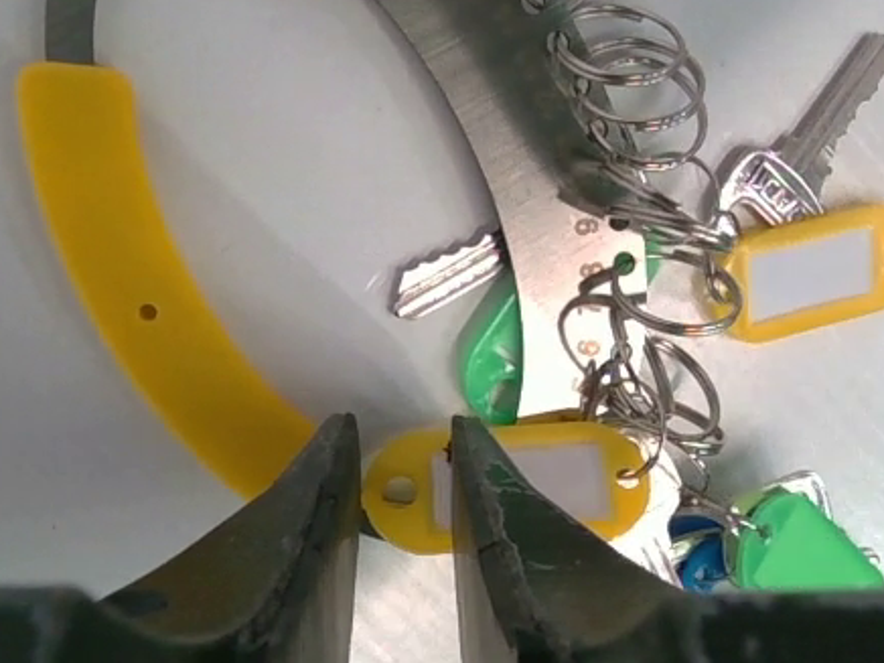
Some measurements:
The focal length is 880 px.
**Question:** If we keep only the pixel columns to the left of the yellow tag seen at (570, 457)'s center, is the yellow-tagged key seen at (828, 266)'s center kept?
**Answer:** no

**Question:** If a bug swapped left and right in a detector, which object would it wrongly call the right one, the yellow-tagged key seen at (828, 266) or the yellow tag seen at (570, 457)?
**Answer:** the yellow tag

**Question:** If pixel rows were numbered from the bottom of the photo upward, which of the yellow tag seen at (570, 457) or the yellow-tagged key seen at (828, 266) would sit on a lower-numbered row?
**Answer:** the yellow tag

